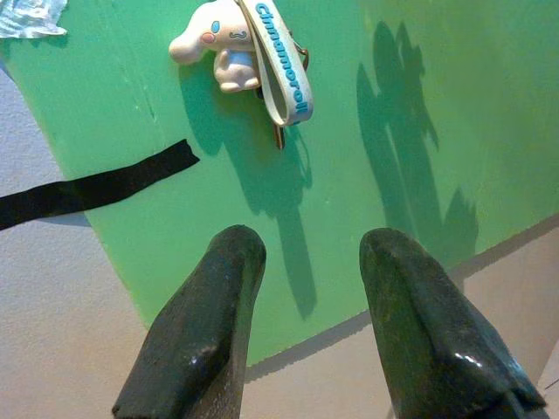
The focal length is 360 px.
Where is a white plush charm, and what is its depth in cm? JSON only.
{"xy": [218, 44], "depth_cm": 15.3}
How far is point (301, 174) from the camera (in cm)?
22.8
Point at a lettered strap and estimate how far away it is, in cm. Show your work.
Location: (279, 61)
Opposite edges: (259, 71), (301, 59)
Size in pixels = sqrt((301 - 259)^2 + (71 - 59)^2) = 44 px
Real size ≈ 1.9 cm
Depth = focal length * real size / size in pixels = 360 * 1.9 / 44 = 15.5 cm
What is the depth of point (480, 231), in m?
0.343
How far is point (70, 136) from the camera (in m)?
0.167
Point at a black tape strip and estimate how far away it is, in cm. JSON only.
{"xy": [86, 187], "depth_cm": 18.1}
